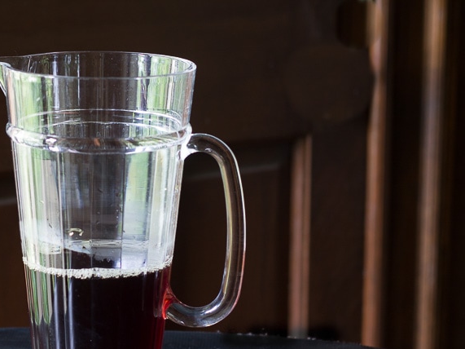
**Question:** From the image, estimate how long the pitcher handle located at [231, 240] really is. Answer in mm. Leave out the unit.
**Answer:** 122

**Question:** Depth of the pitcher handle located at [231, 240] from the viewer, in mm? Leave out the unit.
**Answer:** 882

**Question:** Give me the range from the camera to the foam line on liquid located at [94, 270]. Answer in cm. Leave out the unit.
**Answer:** 82.5

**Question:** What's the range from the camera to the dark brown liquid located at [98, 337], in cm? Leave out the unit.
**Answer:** 83.4

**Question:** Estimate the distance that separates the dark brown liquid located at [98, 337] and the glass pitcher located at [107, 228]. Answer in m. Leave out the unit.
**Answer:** 0.071

